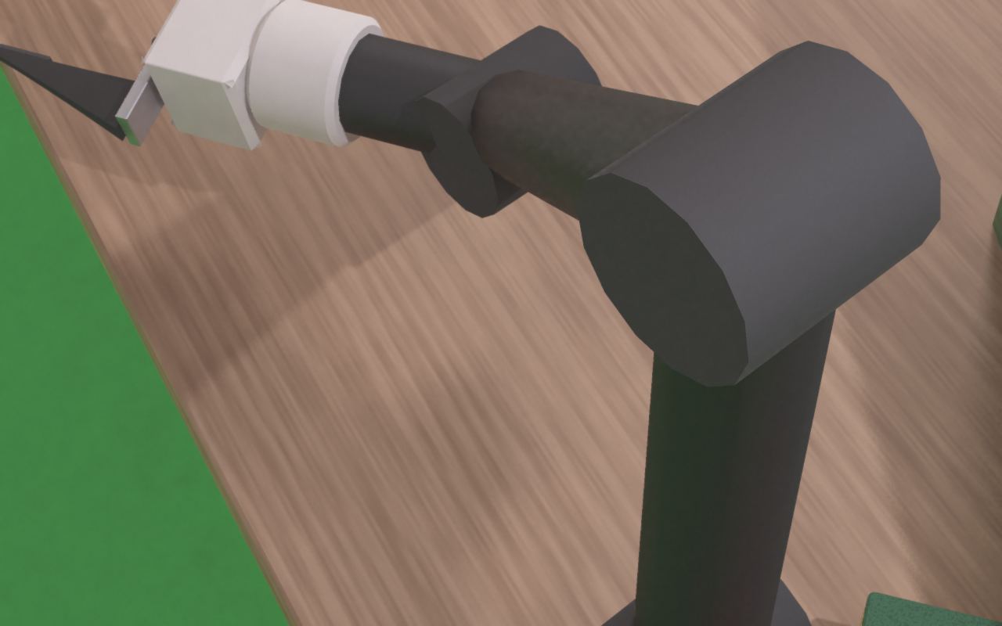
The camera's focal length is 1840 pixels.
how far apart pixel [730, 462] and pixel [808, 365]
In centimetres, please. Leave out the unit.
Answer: 4.0
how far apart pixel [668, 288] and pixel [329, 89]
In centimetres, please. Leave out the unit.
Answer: 37.7
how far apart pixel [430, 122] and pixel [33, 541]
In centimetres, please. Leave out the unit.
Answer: 107.4
